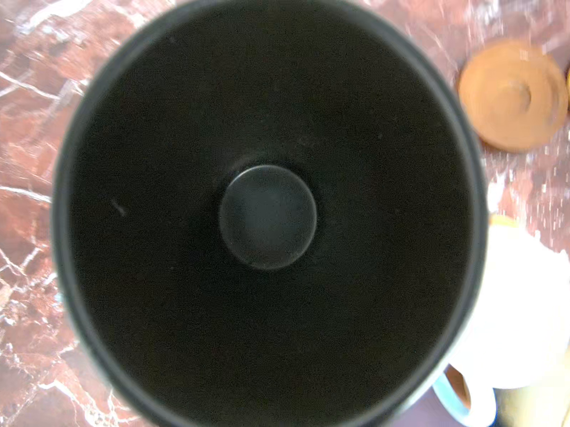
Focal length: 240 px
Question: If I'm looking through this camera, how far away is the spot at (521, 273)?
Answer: ~155 mm

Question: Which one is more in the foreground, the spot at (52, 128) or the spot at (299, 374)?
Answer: The spot at (299, 374)

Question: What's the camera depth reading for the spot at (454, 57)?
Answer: ~277 mm

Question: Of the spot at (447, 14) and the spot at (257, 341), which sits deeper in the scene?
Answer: The spot at (447, 14)

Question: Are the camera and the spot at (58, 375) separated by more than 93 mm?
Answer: Yes

